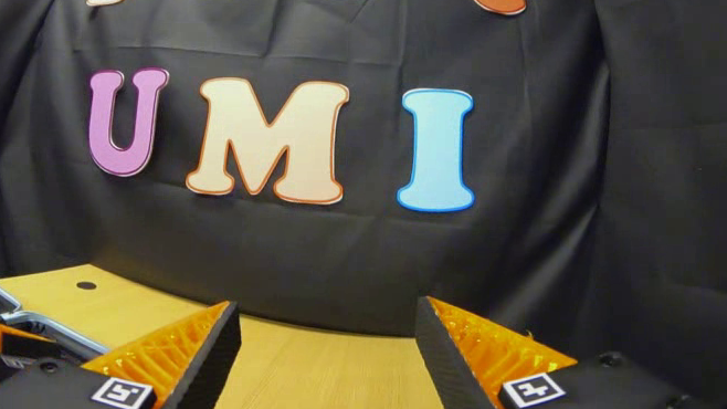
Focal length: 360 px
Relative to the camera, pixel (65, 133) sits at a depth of 748 millimetres.
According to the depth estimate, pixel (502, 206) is 785 millimetres from the camera.
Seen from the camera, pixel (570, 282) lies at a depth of 839 millimetres.
